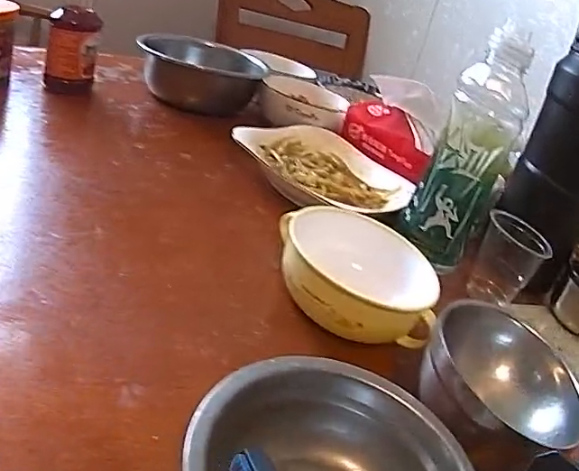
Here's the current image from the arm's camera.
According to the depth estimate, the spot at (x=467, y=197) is 465 mm from the camera.
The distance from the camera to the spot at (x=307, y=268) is 345 mm.
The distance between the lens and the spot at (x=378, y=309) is 334 mm.
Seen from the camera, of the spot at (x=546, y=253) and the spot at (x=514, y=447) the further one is the spot at (x=546, y=253).
